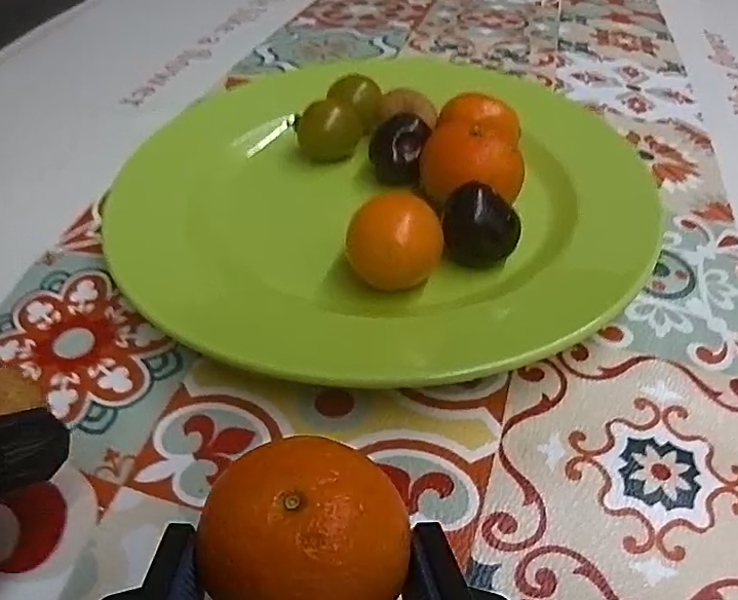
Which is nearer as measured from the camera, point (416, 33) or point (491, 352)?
point (491, 352)

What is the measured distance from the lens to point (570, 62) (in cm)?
37.9

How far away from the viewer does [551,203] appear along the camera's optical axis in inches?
9.69

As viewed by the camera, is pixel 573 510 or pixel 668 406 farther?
pixel 668 406

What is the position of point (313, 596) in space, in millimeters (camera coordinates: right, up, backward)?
(-8, -48, -94)

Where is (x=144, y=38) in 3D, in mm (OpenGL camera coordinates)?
(-175, 216, -459)

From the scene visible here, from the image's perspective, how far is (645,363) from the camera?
195 millimetres

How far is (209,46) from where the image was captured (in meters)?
0.425

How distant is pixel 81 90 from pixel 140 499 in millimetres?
331

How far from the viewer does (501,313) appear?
0.192 meters

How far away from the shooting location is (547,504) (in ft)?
0.522

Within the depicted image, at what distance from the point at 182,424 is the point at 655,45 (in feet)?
1.392

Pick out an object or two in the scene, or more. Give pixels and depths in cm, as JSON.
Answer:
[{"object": "bright orange", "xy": [305, 553], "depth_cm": 9.5}]

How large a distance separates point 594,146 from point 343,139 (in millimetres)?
109

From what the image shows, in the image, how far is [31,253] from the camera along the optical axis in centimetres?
25.3

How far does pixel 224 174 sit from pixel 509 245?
0.130 m

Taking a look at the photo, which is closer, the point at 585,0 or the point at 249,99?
the point at 249,99

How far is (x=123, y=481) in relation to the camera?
16.8 centimetres
